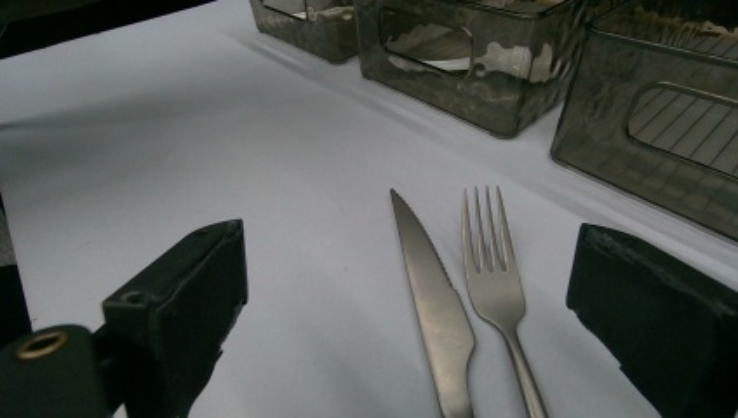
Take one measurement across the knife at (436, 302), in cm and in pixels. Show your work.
Real size ≈ 1.8 cm
Edges: (417, 307), (457, 297)
Apparent size = √((457 - 417)² + (307 - 297)²) = 41 px
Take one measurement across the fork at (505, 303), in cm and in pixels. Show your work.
Real size ≈ 2.1 cm
Edges: (476, 310), (524, 299)
Apparent size = √((524 - 476)² + (310 - 299)²) = 49 px
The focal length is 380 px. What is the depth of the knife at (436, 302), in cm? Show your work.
Depth = focal length · real size / apparent size = 380 · 1.8 / 41 = 16.7 cm
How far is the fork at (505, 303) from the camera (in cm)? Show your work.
Depth = focal length · real size / apparent size = 380 · 2.1 / 49 = 16.3 cm
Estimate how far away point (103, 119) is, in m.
0.32
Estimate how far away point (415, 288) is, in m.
0.17
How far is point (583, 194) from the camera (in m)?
0.20
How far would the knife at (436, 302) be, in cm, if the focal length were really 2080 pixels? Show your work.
Depth = focal length · real size / apparent size = 2080 · 1.8 / 41 = 91.3 cm
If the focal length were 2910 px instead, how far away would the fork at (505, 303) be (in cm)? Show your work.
Depth = focal length · real size / apparent size = 2910 · 2.1 / 49 = 124.7 cm
